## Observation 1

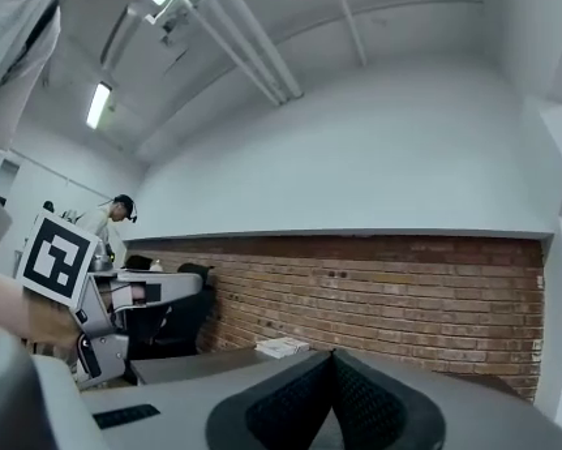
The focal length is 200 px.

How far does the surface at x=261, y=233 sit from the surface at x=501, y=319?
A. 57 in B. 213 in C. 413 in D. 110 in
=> A
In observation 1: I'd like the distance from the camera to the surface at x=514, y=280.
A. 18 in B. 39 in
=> A
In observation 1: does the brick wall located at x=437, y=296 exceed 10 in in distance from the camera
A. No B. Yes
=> B
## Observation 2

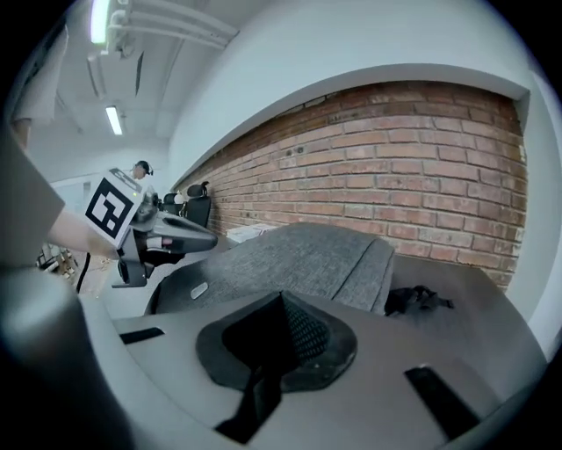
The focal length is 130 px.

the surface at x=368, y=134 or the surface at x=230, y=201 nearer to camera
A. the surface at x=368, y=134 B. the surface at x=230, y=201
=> A
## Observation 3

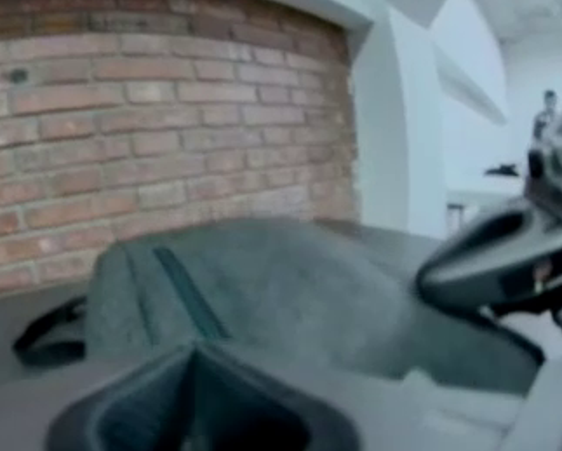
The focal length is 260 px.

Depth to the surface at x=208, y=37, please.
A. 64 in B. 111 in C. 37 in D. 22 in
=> D
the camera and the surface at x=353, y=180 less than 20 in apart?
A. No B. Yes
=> A
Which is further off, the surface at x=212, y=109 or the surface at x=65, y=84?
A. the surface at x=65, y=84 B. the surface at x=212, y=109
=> B
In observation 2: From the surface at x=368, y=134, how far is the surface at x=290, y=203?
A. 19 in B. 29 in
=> A
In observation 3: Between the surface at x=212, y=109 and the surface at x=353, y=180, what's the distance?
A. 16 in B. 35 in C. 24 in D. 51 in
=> C
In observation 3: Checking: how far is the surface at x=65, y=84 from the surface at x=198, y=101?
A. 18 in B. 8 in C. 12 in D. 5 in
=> C
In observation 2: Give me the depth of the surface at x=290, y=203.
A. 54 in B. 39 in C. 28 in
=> C
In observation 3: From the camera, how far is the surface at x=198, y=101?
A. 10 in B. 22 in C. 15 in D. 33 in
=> B
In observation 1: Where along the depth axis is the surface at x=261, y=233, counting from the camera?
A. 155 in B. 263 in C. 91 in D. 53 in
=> D
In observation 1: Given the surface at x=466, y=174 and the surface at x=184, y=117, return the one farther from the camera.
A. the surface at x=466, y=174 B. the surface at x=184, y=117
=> B
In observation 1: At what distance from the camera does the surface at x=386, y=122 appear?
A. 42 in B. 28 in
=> A
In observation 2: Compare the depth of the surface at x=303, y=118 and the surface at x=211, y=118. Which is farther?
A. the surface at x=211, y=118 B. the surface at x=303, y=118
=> A
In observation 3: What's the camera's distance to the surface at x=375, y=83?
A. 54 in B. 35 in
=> B
